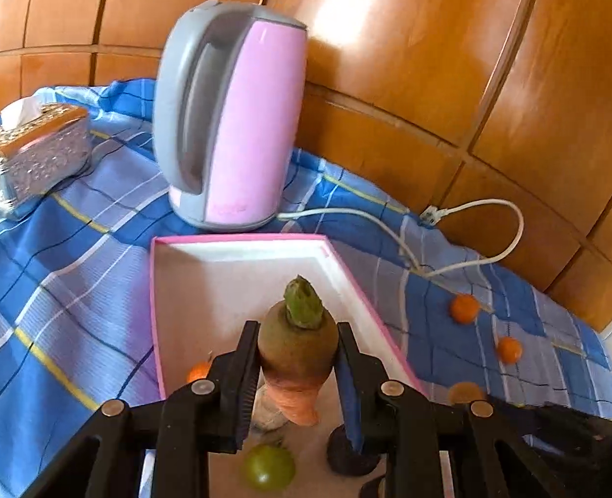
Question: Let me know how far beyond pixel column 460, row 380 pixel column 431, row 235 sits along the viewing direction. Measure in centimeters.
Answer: 20

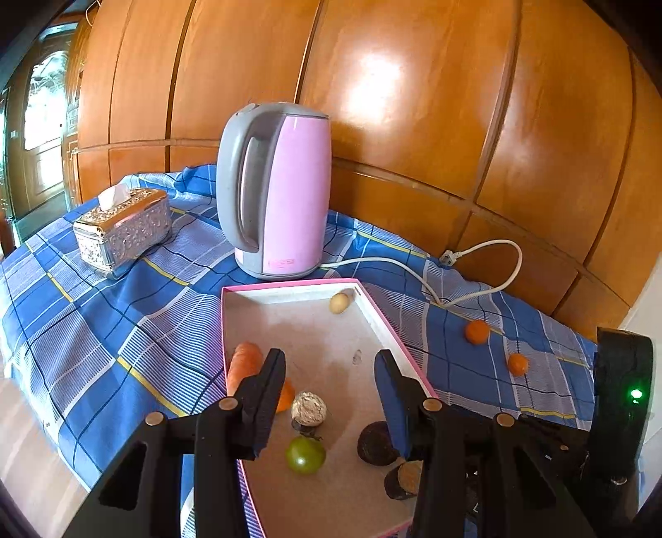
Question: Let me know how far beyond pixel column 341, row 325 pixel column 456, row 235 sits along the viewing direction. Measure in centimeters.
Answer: 16

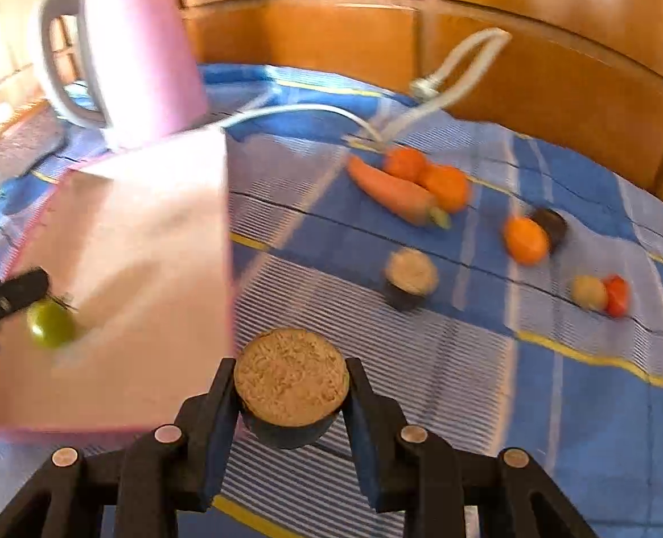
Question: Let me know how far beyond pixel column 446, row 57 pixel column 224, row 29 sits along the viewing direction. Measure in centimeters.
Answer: 6

